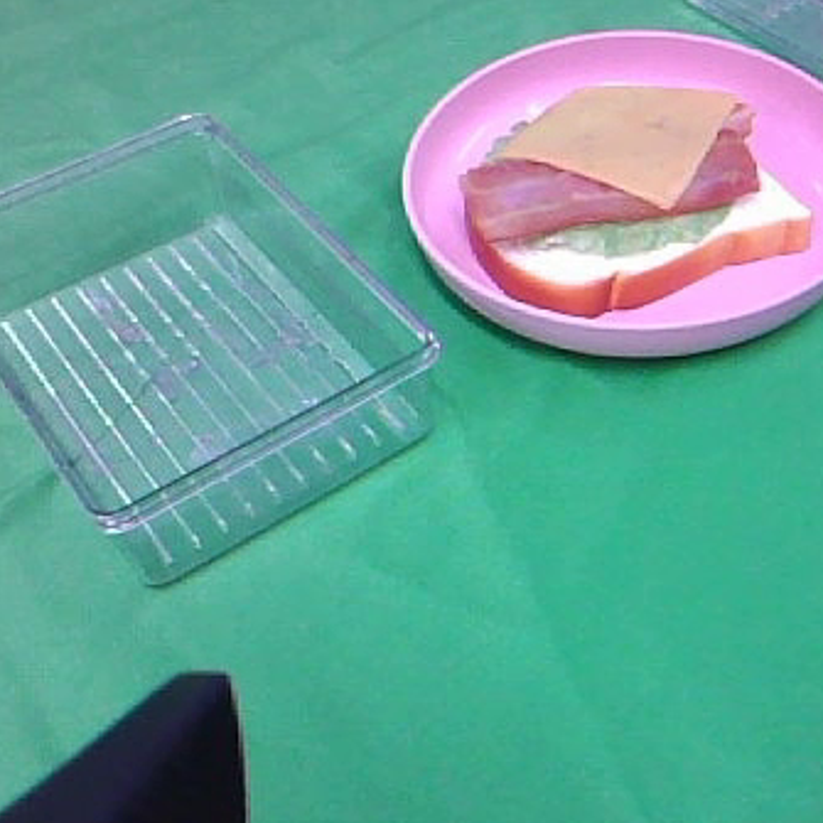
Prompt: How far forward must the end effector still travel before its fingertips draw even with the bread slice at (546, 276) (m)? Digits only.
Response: 0.390

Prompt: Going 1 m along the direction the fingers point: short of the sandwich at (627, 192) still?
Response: nope

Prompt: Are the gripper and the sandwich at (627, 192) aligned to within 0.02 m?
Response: nope

